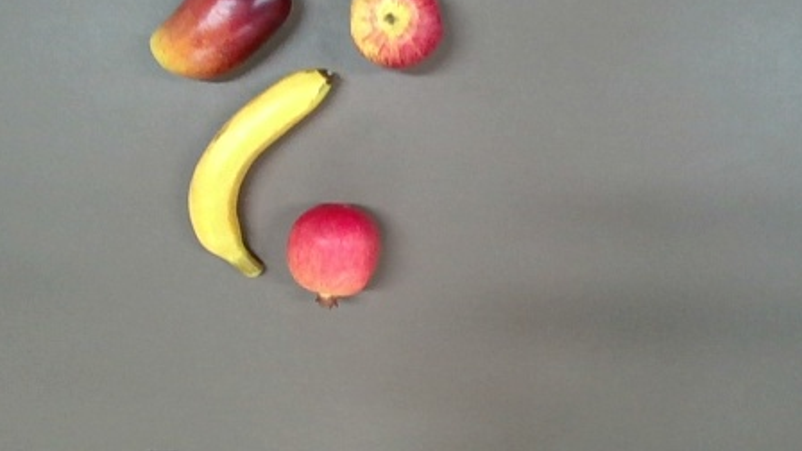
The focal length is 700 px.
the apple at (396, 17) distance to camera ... 52.4 centimetres
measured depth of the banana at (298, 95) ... 56.8 centimetres
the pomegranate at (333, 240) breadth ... 7.8 centimetres
